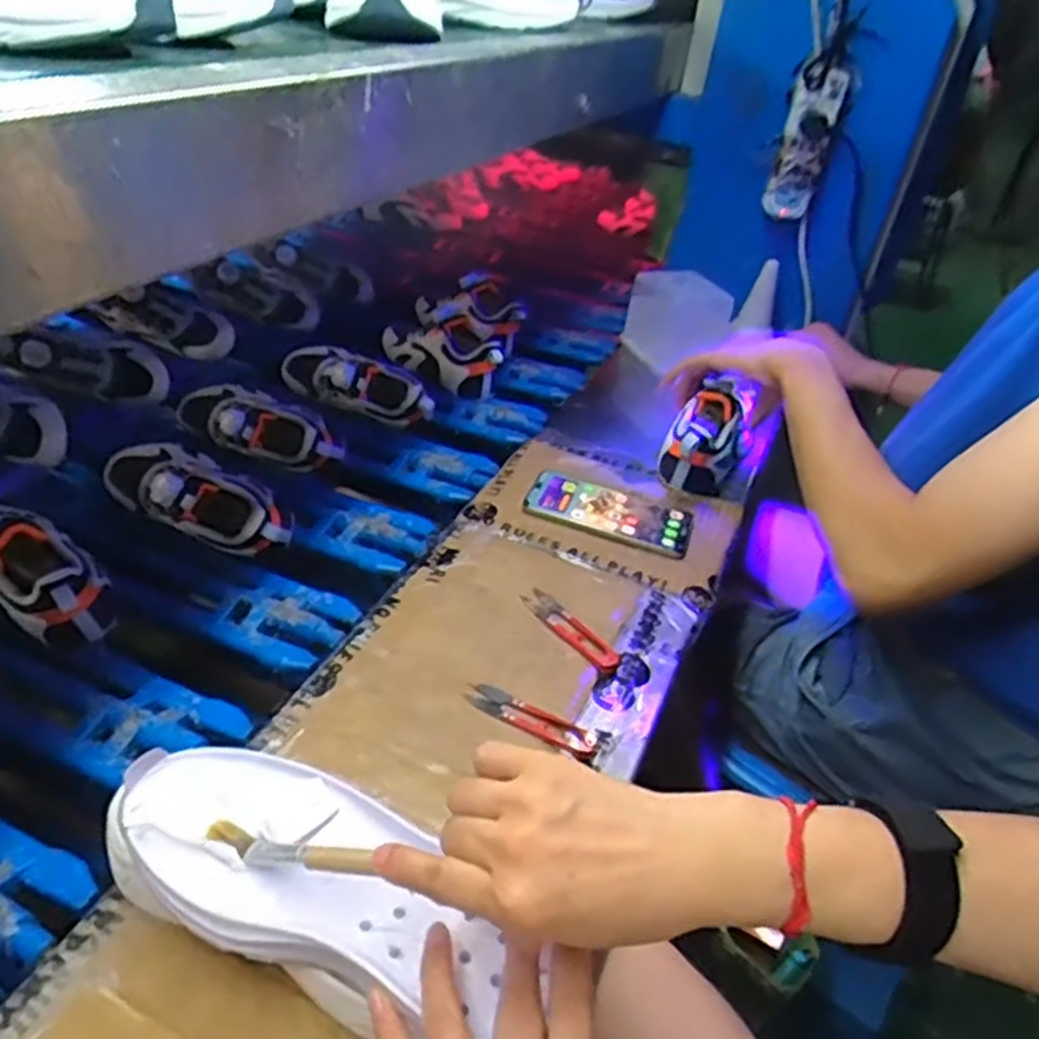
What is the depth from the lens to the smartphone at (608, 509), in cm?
77.9
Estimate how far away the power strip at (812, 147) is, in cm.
108.3
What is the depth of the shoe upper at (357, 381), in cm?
95.8
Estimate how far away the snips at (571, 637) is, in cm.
64.2
